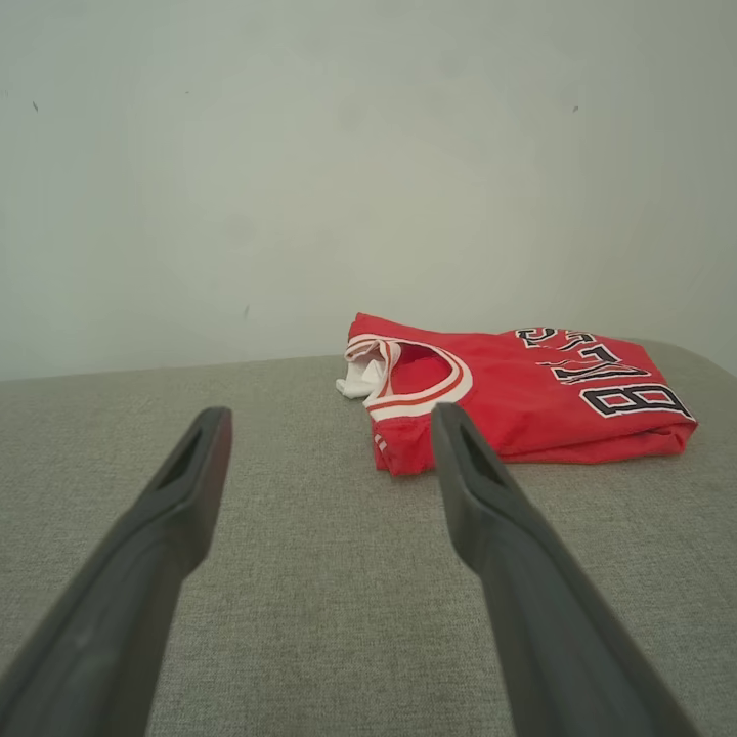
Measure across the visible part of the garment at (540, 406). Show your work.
True size ≈ 22.3 cm
Endpoints: (341, 391), (693, 418)
Size in pixels = √((693 - 341)² + (418 - 391)²) = 353 px
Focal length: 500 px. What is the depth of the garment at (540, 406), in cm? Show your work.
Depth = focal length × true size / size in pixels = 500 × 22.3 / 353 = 31.6 cm
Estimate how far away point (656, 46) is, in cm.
47.8
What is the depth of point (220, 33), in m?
0.471
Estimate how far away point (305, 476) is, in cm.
29.1
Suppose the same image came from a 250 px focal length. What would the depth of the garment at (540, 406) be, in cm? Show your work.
Depth = focal length × true size / size in pixels = 250 × 22.3 / 353 = 15.8 cm
